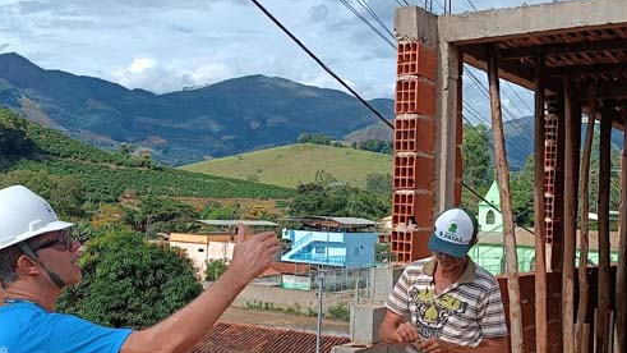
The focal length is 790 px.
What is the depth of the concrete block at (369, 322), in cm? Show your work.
Edges: (367, 303), (367, 344)
True size ≈ 27.8 cm
Size in the image = 344 − 303 = 41 px
Depth = focal length × true size ÷ size in the image = 790 × 27.8 ÷ 41 = 535.7 cm
